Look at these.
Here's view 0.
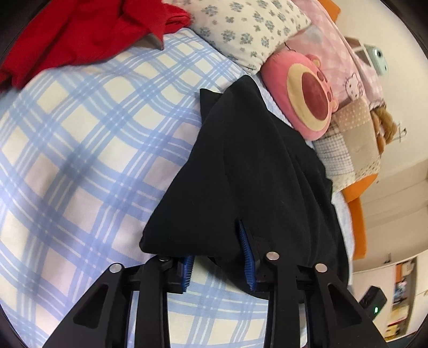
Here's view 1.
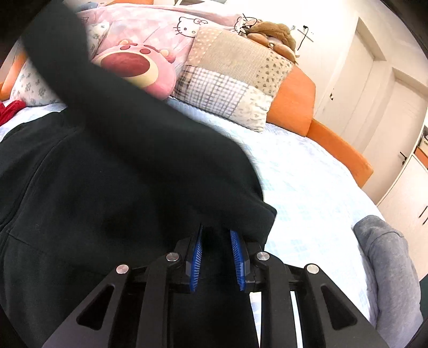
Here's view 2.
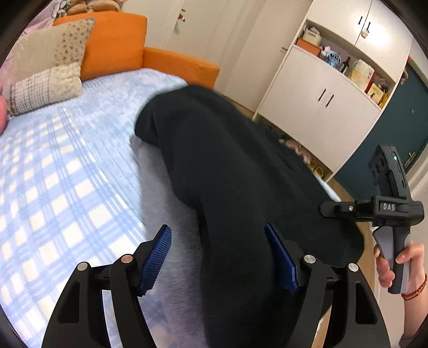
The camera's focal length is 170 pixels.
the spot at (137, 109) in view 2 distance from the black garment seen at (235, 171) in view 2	14 inches.
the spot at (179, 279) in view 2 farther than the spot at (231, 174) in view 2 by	1 inch.
